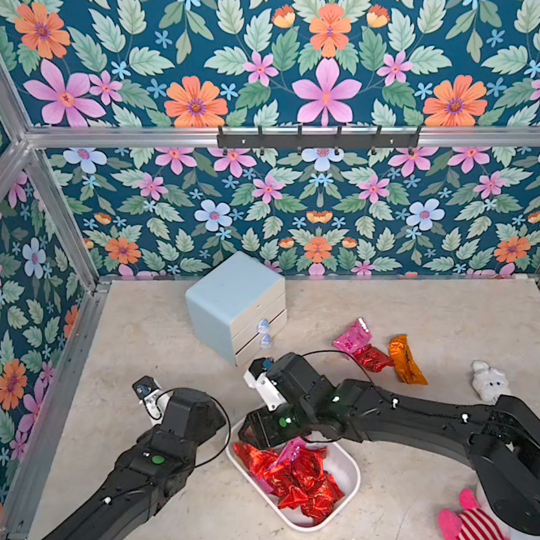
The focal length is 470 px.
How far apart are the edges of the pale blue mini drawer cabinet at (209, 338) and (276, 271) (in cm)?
20.2
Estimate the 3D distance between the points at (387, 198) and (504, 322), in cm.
40.9
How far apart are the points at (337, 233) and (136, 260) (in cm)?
52.1
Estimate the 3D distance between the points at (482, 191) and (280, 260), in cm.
50.1
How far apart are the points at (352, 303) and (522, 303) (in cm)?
42.6
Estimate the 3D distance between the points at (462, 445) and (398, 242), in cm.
74.8
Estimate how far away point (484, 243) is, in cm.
118.3
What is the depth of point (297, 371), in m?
0.69
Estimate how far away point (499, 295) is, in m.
1.21
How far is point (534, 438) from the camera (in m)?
0.51
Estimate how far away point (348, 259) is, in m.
1.22
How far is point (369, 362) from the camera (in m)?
1.03
